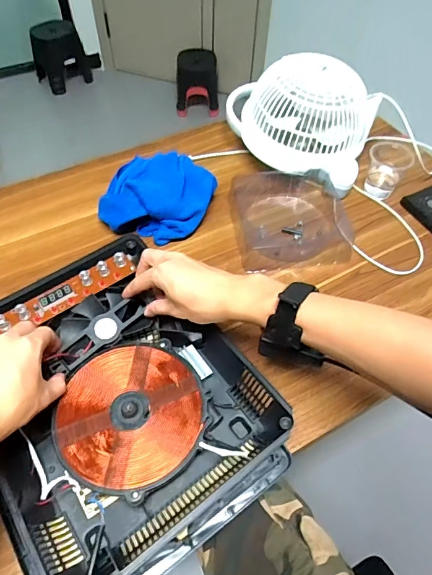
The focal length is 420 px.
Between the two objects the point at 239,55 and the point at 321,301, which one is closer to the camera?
the point at 321,301

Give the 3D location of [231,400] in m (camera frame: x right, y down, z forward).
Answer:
(0.018, 0.131, 0.490)

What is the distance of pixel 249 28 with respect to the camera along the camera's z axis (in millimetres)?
2140

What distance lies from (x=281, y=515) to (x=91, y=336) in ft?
1.193

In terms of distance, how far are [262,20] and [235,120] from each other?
1.648 meters

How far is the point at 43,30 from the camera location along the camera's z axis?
7.371 ft

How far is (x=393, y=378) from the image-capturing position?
0.353 meters

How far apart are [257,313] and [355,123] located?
476 mm

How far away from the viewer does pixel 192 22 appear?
225.9 cm

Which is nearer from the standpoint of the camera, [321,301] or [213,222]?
[321,301]

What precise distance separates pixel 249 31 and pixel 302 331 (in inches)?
87.29

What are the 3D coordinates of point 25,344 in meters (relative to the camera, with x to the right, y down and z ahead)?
(-0.181, 0.054, 0.401)

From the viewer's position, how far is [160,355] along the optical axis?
48.3 centimetres

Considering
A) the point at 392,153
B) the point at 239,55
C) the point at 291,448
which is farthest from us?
the point at 239,55

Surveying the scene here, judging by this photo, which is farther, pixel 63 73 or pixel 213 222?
pixel 63 73

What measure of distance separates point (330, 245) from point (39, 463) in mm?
483

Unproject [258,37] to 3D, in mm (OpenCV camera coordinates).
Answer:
(216, -1276, 2153)

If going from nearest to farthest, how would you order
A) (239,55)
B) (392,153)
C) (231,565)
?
(231,565), (392,153), (239,55)

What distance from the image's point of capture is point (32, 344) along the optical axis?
1.327 ft

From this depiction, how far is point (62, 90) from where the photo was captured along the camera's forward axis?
234.6 centimetres

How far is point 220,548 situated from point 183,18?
247.4cm

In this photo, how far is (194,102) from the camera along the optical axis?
2.279 m

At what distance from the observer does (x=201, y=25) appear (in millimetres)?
2248
